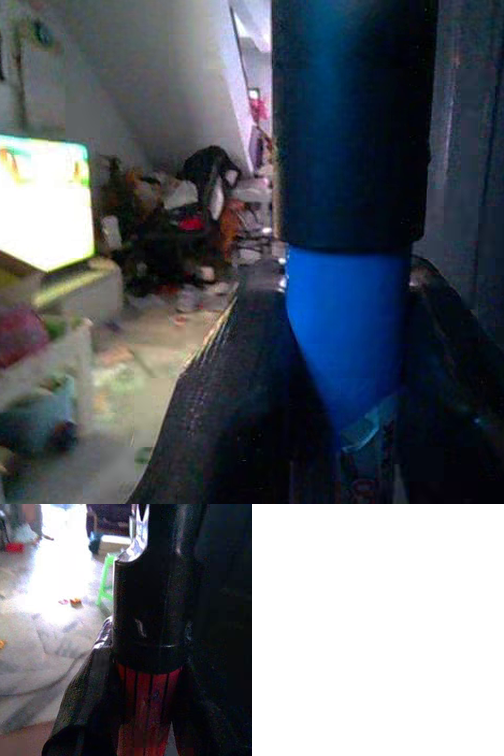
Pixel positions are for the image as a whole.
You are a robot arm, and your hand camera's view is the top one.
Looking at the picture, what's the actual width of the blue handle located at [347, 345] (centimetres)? In reality, the blue handle located at [347, 345] is 1.6 cm wide.
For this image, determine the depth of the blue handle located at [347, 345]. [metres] The blue handle located at [347, 345] lies at roughly 0.066 m from the camera.
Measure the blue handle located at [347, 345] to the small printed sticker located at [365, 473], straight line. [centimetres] The distance from the blue handle located at [347, 345] to the small printed sticker located at [365, 473] is 2.5 cm.
